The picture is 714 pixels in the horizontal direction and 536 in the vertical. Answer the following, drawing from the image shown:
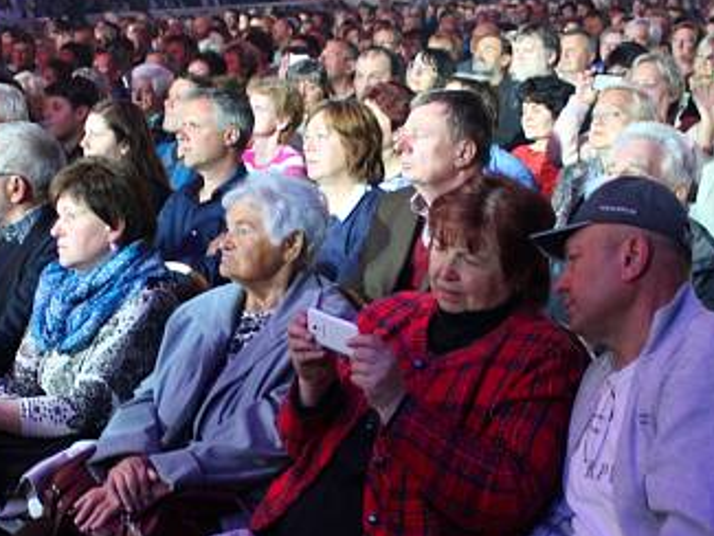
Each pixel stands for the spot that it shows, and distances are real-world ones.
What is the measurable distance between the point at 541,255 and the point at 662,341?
1.31 ft

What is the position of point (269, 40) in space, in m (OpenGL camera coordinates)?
(-0.73, 1.87, -13.00)

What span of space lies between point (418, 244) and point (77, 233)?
1.24 meters

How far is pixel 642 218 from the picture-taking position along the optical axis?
8.80 feet

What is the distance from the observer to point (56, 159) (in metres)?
4.64

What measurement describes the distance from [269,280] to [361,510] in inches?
25.0

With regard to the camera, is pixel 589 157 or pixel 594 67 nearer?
pixel 589 157

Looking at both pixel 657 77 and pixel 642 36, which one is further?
pixel 642 36

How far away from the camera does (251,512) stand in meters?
3.42

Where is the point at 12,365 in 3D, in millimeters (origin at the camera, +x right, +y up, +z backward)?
(-958, -271, -4314)

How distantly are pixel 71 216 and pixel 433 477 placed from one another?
1.52m

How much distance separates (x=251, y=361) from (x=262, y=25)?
511 inches

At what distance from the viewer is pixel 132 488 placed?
3.34m

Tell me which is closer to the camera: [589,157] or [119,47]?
[589,157]

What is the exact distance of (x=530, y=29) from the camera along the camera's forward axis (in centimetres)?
945

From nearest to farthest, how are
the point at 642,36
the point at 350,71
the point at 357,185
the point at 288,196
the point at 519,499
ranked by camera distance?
the point at 519,499 < the point at 288,196 < the point at 357,185 < the point at 350,71 < the point at 642,36

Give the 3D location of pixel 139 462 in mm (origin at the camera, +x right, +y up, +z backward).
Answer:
(-472, -422, -3376)

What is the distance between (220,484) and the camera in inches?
134

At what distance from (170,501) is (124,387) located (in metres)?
0.50

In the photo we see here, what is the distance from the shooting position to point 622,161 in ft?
14.8

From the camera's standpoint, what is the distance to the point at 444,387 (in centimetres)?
286

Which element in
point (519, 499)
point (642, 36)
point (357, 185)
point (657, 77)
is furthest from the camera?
point (642, 36)

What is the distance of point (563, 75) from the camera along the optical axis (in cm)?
933
